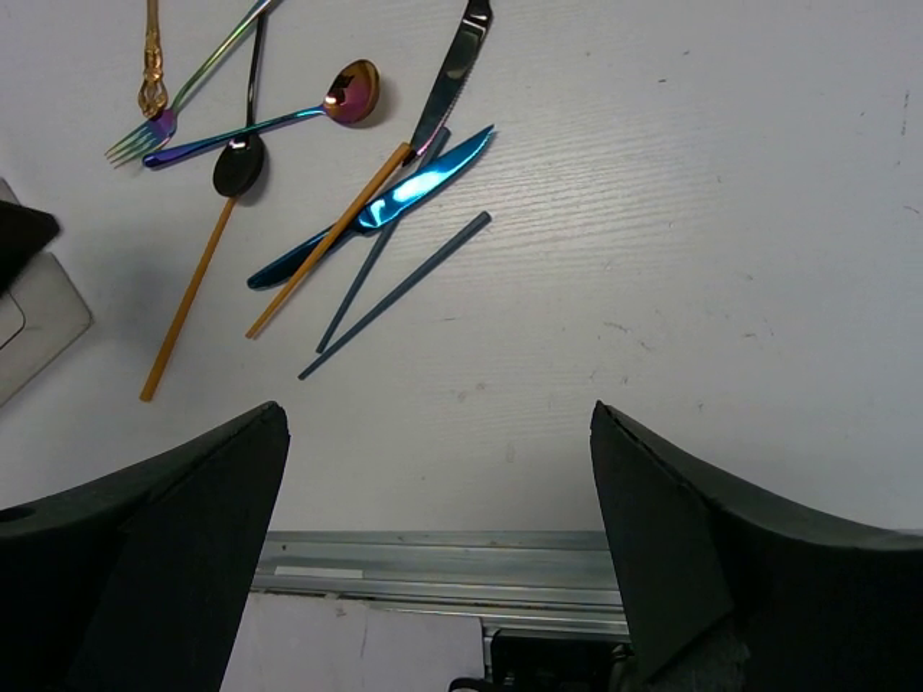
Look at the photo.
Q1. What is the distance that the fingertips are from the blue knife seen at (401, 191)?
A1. 11.3 in away.

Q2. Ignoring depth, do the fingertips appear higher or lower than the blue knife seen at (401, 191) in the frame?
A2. In the frame, the fingertips appear lower than the blue knife seen at (401, 191).

